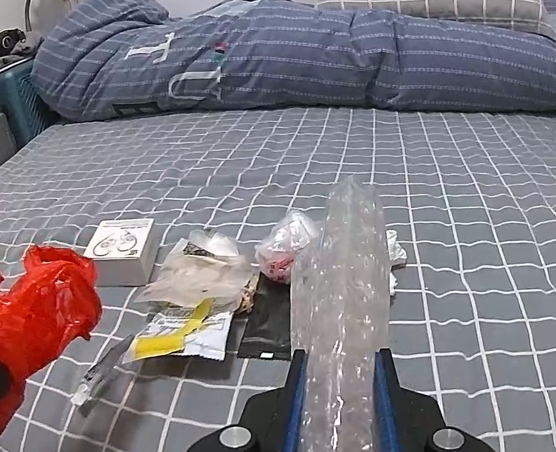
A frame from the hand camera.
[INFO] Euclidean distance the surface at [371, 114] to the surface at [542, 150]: 373 mm
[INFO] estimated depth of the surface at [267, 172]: 609 mm
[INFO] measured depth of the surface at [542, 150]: 615 mm
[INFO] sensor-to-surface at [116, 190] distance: 636 mm
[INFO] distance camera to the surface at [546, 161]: 566 mm
